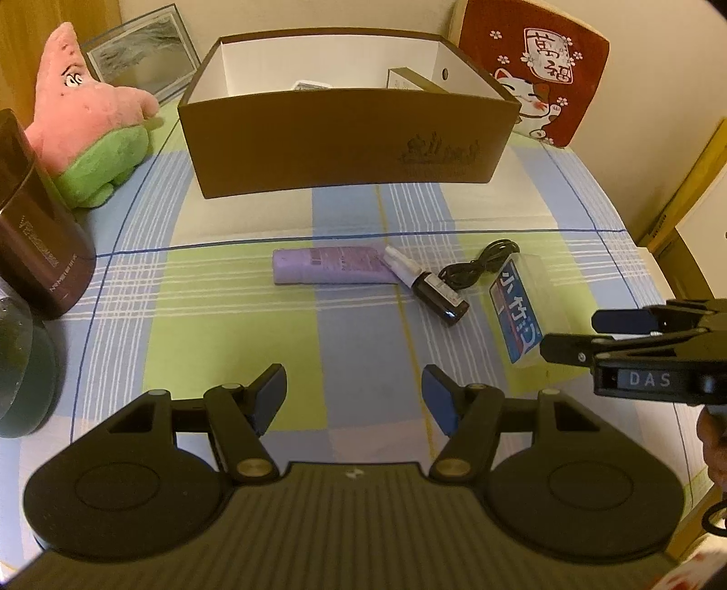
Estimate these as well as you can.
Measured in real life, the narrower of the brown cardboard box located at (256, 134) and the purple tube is the purple tube.
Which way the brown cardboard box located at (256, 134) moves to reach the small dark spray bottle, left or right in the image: right.
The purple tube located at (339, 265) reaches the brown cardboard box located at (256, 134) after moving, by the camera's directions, 8 centimetres left, 12 centimetres up and 0 centimetres back.
